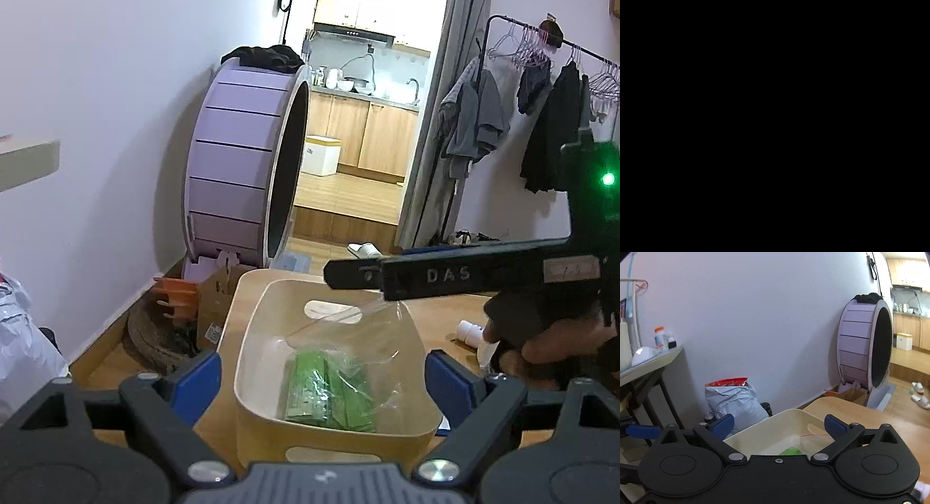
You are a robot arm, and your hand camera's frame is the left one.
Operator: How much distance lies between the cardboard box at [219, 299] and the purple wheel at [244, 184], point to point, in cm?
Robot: 33.3 cm
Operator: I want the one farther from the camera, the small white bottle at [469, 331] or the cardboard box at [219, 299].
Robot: the cardboard box
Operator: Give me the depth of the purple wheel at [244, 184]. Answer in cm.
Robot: 109.4 cm
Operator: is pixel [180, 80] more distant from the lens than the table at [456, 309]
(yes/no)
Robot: yes
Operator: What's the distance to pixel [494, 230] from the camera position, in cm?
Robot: 199.8 cm
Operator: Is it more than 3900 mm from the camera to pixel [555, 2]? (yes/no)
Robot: no
